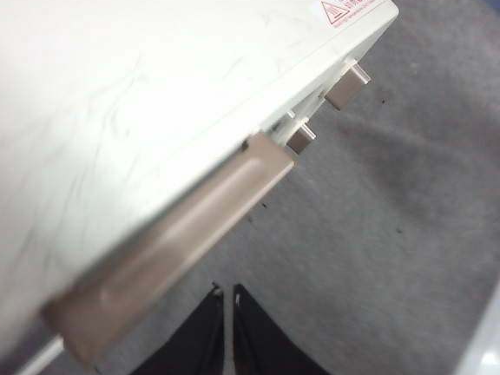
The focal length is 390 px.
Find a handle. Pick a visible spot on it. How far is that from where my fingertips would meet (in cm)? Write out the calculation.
Where the fingertips would meet: at (232, 297), depth ~ 12.3 cm
Handle: at (180, 246), depth ~ 17.0 cm
Ahead = object depth - fingertip depth = 17.0 - 12.3 = 4.7 cm
Right of the fingertips ~ -2.2 cm
Down from the fingertips ~ -1.1 cm
Straight-line distance = sqrt(ahead**2 + right**2 + down**2) = sqrt(4.7**2 + (-2.2)**2 + (-1.1)**2) = 5.3 cm
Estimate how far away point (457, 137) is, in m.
0.545
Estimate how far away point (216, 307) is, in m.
0.104
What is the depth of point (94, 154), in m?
0.161
